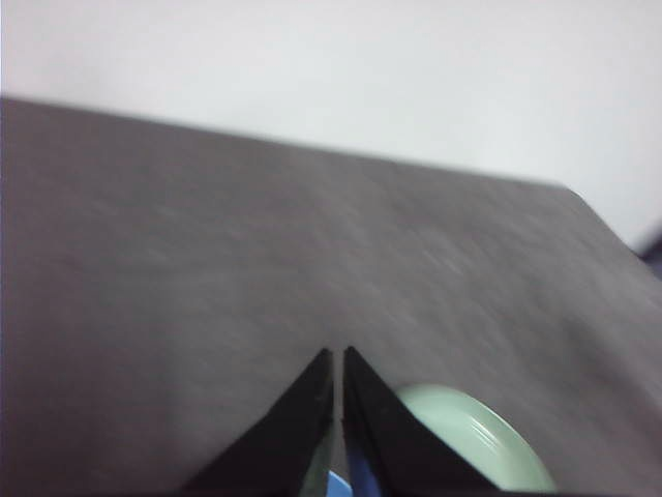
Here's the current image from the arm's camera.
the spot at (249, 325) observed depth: 48.9 cm
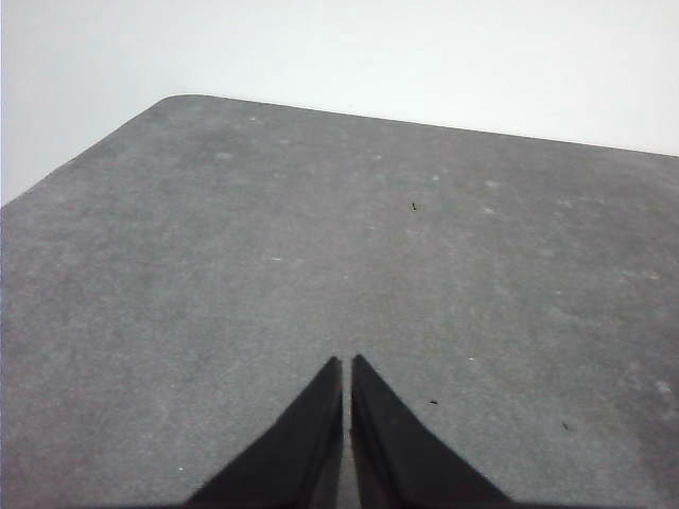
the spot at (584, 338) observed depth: 33.2 cm
